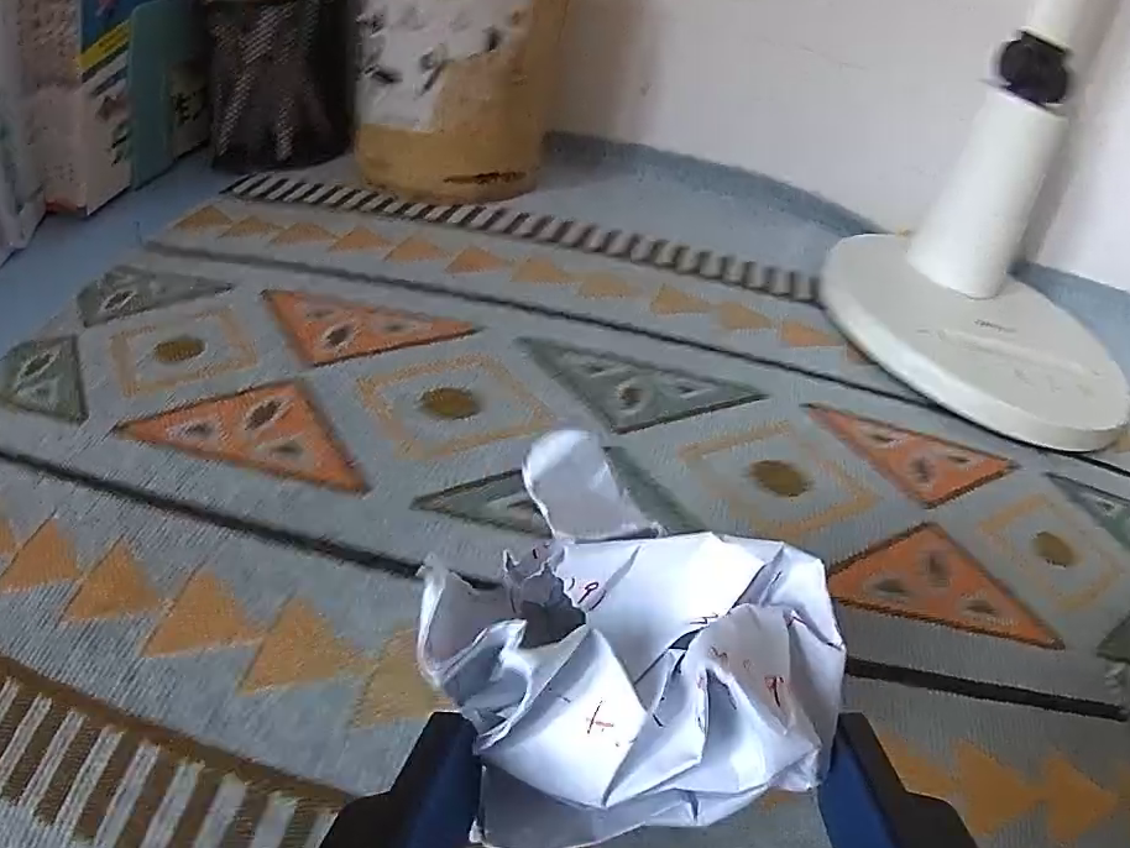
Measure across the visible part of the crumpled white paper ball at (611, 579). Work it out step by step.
Actual span ≈ 6.7 cm
Edges: (571, 430), (679, 829)
Span in the image = √((679 − 571)² + (829 − 430)²) = 413 px
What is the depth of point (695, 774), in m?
0.098
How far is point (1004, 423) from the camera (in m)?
0.267
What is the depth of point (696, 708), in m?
0.097
